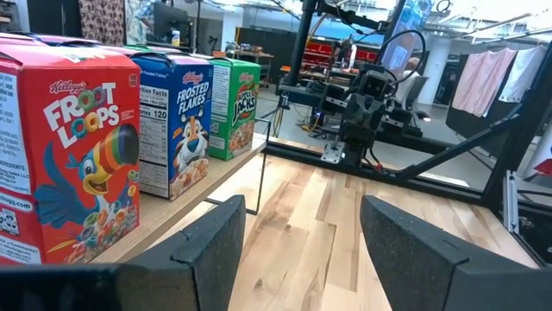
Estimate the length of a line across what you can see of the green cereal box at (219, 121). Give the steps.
Real span ≈ 12.1 cm
Endpoints: (216, 157), (226, 59)
Span in the image = √((226 - 216)² + (157 - 59)²) = 99 px
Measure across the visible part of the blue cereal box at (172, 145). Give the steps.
Real span ≈ 12.4 cm
Endpoints: (172, 55), (172, 199)
Span in the image = 199 - 55 = 144 px
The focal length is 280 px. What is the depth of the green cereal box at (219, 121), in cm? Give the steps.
Depth = focal length · real span / span in the image = 280 · 12.1 / 99 = 34.2 cm
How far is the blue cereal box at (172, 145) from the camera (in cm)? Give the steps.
Depth = focal length · real span / span in the image = 280 · 12.4 / 144 = 24.1 cm
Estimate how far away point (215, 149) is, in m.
0.36
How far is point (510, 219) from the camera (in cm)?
62.3
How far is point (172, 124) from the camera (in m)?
0.23
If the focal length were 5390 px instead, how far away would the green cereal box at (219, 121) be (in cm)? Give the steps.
Depth = focal length · real span / span in the image = 5390 · 12.1 / 99 = 658.8 cm
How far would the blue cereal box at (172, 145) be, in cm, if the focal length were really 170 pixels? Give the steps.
Depth = focal length · real span / span in the image = 170 · 12.4 / 144 = 14.6 cm
